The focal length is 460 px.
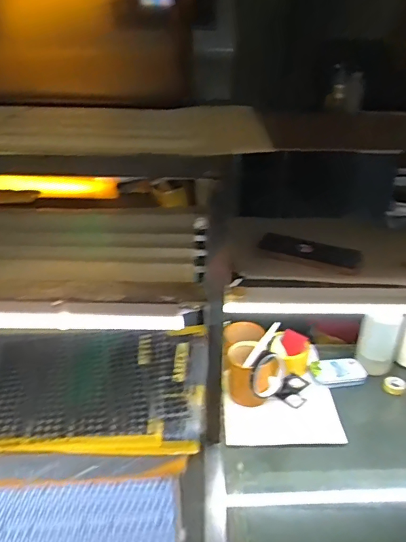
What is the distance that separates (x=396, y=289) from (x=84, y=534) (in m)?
0.587

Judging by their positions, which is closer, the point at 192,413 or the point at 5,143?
the point at 5,143

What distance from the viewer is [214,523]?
670 millimetres

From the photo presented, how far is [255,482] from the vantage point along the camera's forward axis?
0.757 metres

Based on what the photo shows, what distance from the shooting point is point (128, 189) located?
2252 mm

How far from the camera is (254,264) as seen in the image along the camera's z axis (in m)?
0.754

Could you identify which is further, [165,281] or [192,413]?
[192,413]

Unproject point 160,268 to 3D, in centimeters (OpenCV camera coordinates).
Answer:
(-6.7, -0.3, 73.4)

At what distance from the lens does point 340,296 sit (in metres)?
0.739

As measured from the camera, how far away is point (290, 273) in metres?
0.755

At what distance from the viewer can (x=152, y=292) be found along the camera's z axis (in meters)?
0.684

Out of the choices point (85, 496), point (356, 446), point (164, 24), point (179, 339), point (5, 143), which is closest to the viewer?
point (5, 143)

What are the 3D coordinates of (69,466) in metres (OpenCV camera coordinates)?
(-0.228, 0.334, 0.771)

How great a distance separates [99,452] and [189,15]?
1890 mm

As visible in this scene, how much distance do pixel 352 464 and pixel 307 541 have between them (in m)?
0.166

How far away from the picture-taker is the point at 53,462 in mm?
779

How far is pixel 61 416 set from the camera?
34.64 inches

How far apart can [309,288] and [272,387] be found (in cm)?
26.3

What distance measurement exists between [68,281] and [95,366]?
0.381m

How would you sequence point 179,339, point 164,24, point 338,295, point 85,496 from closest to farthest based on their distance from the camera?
point 85,496 < point 338,295 < point 179,339 < point 164,24

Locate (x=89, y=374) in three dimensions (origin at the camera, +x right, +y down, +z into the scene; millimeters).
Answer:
(-248, 226, 999)

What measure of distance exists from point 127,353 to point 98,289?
0.415 m

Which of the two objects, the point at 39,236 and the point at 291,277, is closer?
the point at 291,277
